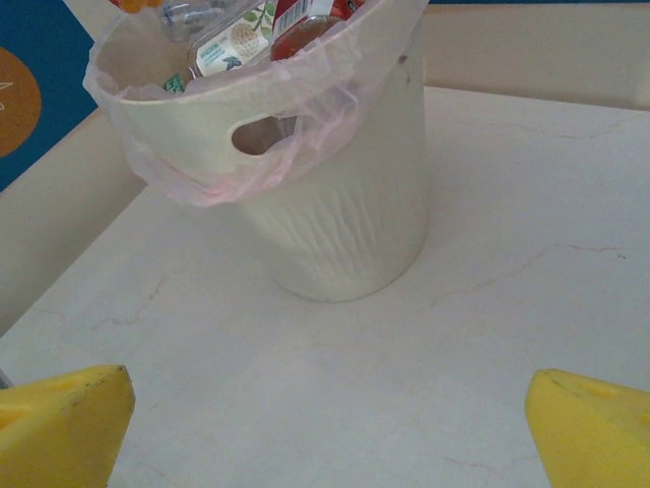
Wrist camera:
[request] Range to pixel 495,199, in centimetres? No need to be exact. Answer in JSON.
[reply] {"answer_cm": 48}
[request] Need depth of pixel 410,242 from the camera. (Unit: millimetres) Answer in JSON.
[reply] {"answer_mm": 440}
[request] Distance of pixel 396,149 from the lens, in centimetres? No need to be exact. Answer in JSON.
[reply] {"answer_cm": 32}
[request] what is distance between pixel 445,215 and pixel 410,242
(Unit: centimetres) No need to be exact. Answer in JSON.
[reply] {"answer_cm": 8}
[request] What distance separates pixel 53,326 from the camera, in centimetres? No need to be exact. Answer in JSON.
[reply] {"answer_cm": 58}
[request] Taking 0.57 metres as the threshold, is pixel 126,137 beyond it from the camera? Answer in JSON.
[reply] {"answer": false}
